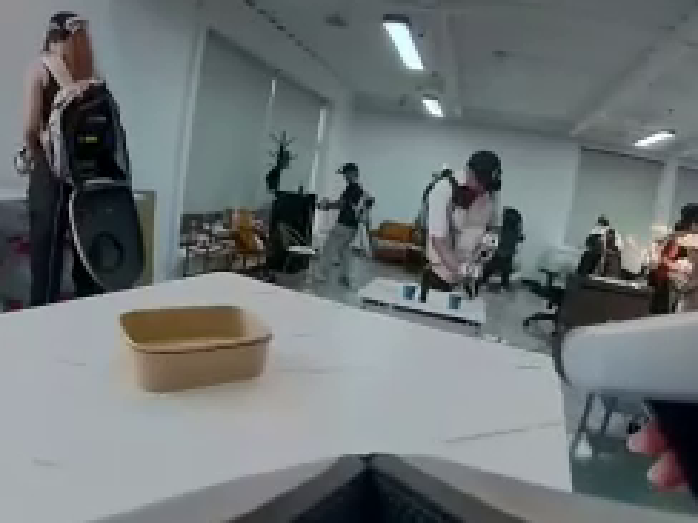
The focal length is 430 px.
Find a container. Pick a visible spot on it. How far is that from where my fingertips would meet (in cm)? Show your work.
Where the fingertips would meet: pixel (381, 448), depth ≈ 11.0 cm
Container: pixel (167, 361), depth ≈ 40.4 cm
Forward = object depth - fingertip depth = 40.4 - 11.0 = 29.4 cm
Right of the fingertips ≈ -19.1 cm
Down from the fingertips ≈ 5.8 cm
Distance = √(forward² + right² + down²) = √(29.4² + (-19.1)² + 5.8²) = 35.5 cm
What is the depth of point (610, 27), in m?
2.972
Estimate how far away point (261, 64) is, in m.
4.502
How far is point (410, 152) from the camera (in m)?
5.027
